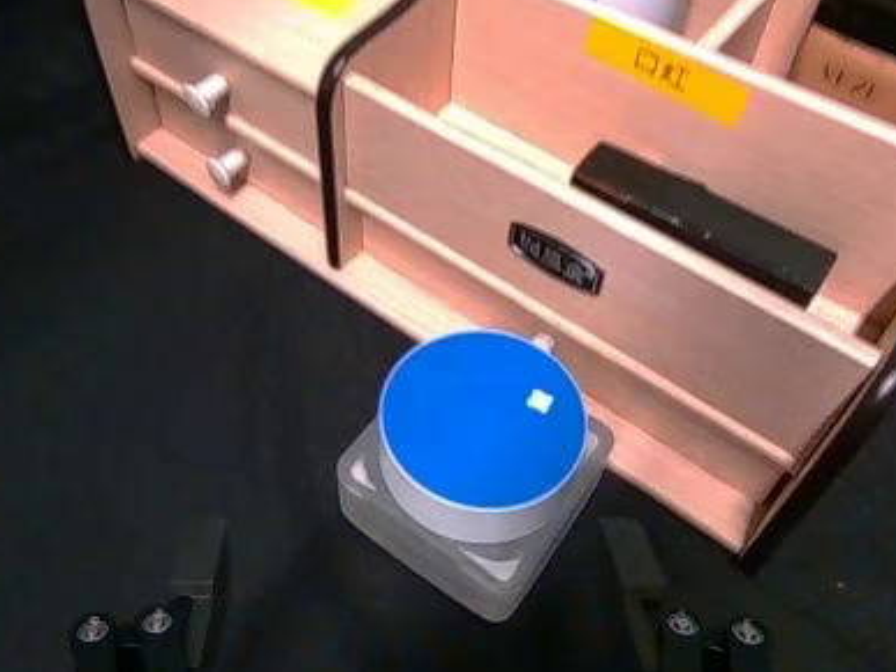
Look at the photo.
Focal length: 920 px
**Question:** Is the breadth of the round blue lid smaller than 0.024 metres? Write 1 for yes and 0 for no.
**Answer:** 0

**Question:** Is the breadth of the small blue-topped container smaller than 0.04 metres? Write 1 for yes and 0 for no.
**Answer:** 0

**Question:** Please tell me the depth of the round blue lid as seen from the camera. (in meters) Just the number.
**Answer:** 0.24

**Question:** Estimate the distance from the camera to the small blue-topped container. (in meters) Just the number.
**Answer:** 0.23

